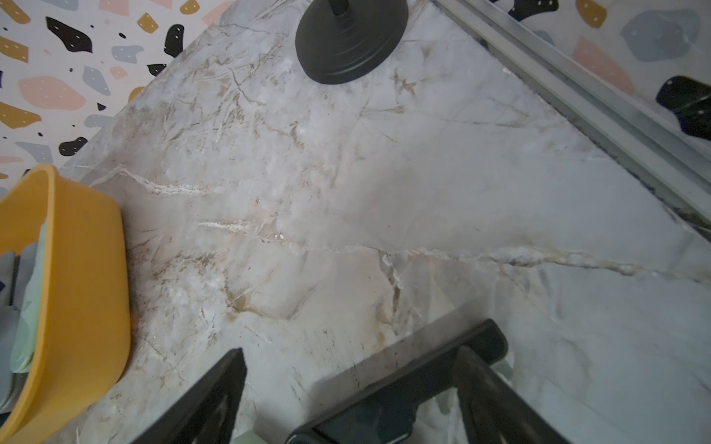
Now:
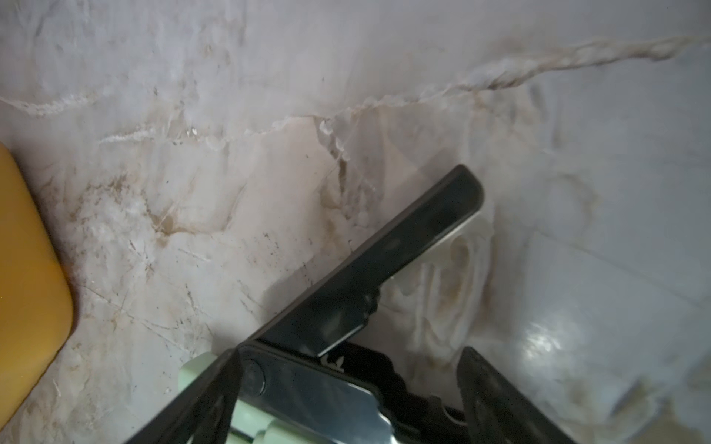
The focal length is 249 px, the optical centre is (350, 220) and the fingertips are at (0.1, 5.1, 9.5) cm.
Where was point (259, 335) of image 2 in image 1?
[313, 424]
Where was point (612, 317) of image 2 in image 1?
out of view
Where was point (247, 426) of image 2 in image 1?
out of view
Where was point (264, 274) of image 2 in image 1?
[317, 366]
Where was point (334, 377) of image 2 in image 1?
out of view
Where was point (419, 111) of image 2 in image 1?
[458, 266]
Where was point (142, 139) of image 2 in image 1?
[237, 231]
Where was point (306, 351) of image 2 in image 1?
out of view
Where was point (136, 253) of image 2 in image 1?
[204, 320]
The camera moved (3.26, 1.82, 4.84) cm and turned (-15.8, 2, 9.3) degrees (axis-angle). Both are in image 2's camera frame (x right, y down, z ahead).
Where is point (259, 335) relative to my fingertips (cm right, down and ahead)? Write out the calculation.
Match in image 1: (313, 424)
Lens distortion: small
With the camera's turn undone = (313, 424) rotated by (15.8, -2, -9.3) degrees = (334, 332)
Disparity in x = 334 - 259 = 75 px
Pixels from centre = 334 - 350 = -16 px
Depth = (focal length * move right - pixels from centre * move ahead) / disparity = (249 * 3.26 - (-16) * 4.84) / 75 = (811.74 - (-77.44)) / 75 = 889.18 / 75 = 11.9 cm
Right of the camera ~ -4.4 cm
Down from the camera ~ 5.1 cm
Offset = (right, down, depth) - fingertips = (-4.4, 5.1, 11.9) - (0.1, 5.1, 9.5) = (-4.5, 0.0, 2.4) cm
Would closing now pinch that exact spot? no
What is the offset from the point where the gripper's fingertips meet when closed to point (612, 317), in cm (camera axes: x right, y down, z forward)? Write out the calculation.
Match in image 1: out of view, so can't triangulate
Depth ~ 9.1 cm
Right of the camera ~ 9.6 cm
Down from the camera ~ 3.3 cm
Offset = (right, down, depth) - fingertips = (9.6, 3.3, 9.1) - (0.1, 5.1, 9.5) = (9.5, -1.8, -0.4) cm
Would closing now pinch that exact spot? no
